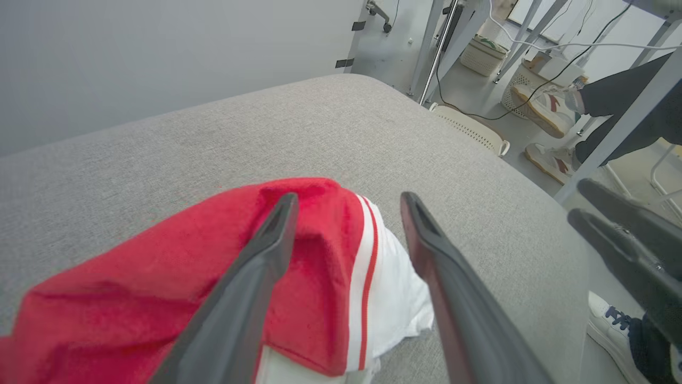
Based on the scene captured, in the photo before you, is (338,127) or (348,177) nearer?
(348,177)

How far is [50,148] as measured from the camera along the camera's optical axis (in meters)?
0.205

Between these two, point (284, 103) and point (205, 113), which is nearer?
point (205, 113)

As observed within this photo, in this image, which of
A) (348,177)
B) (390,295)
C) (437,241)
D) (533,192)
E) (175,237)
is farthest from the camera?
(533,192)

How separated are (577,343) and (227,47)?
0.633 meters

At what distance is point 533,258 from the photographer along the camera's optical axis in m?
0.307

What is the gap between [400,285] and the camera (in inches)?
6.25

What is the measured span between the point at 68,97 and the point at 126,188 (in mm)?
309

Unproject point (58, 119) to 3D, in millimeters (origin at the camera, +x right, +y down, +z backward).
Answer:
(-423, -96, -370)

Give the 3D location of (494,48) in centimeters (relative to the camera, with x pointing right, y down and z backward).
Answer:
(118.8, -103.3, -195.9)

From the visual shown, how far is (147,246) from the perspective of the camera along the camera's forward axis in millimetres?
104

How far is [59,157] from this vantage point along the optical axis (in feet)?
0.660

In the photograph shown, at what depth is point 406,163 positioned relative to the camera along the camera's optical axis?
0.344m

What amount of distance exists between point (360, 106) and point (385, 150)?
4.33 inches

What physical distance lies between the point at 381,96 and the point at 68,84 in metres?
0.479

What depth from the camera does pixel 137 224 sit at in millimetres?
181

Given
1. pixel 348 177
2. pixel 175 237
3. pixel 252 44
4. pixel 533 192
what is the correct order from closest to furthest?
pixel 175 237, pixel 348 177, pixel 533 192, pixel 252 44

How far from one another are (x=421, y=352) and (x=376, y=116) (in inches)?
12.68

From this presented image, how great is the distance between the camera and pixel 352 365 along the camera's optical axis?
12.9cm

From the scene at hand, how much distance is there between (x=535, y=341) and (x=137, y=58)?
2.013 ft

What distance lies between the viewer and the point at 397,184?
0.308 m

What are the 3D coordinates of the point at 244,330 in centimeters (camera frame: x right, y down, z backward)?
(-2.2, 3.5, -6.0)

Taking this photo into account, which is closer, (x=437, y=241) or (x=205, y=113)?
(x=437, y=241)
